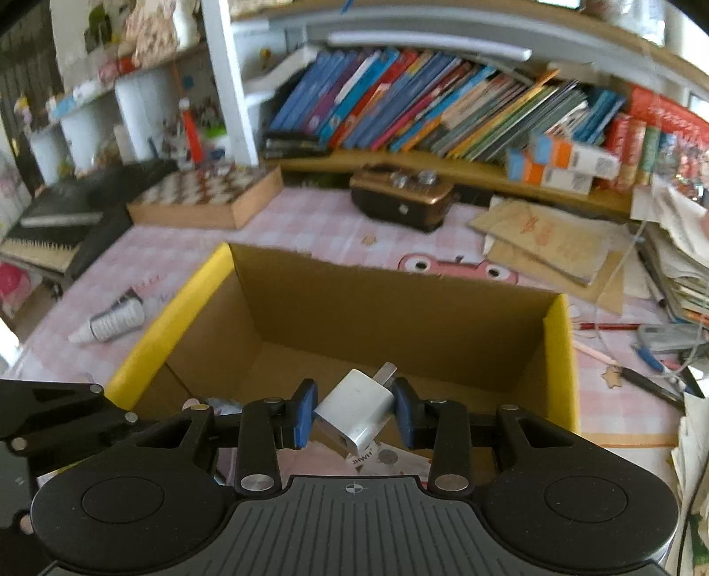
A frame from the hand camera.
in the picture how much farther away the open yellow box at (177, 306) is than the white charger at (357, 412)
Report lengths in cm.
7.3 centimeters.
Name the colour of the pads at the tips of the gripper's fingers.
Blue
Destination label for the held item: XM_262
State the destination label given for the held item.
The destination label is XM_262.
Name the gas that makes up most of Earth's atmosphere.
Nitrogen
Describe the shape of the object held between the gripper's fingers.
It is a small, blocky shape with rounded edges and a flat metal piece sticking out.
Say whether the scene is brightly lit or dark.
Brightly lit
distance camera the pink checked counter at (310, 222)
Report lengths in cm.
46.3 centimeters.
